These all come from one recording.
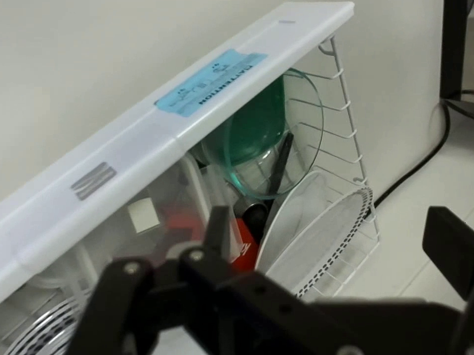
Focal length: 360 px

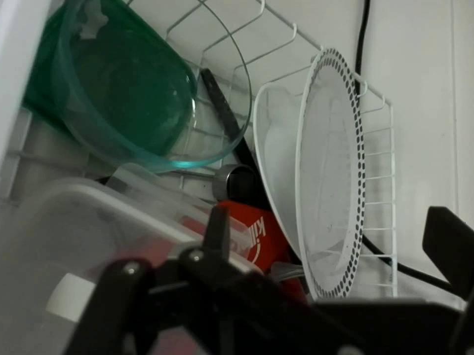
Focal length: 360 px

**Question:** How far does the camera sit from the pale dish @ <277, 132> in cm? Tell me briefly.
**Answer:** Estimated at 38.6 cm.

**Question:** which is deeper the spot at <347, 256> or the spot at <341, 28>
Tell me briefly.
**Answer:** I think the spot at <341, 28>.

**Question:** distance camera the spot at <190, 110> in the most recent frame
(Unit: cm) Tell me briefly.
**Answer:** Maybe 34.4 cm.

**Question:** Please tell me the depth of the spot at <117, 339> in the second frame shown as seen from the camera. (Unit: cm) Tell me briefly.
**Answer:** That's 8.2 cm.

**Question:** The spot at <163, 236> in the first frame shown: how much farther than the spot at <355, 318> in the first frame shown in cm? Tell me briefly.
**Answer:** I'd say 27.8 cm.

